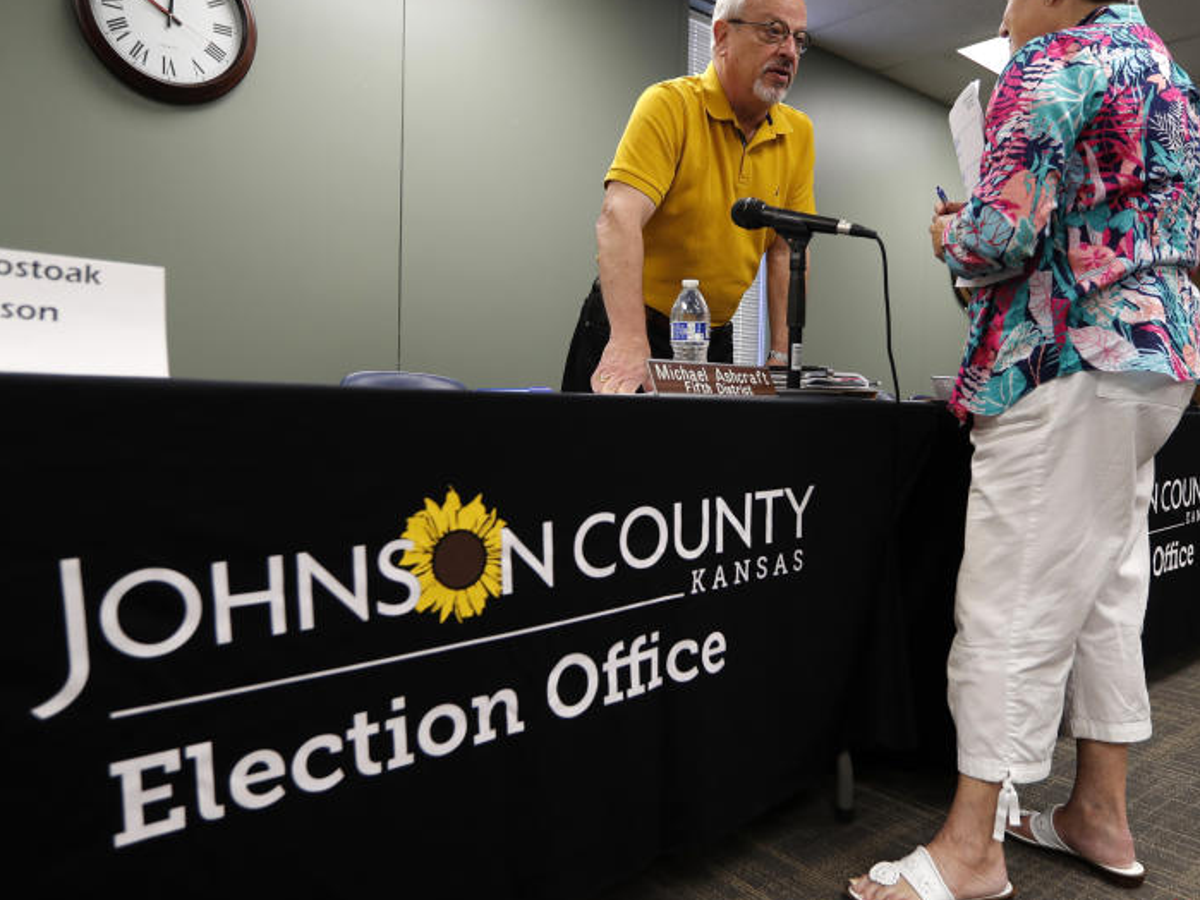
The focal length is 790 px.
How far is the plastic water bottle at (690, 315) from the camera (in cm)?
147.9
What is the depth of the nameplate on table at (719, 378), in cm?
116.4
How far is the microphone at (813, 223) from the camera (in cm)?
126.5
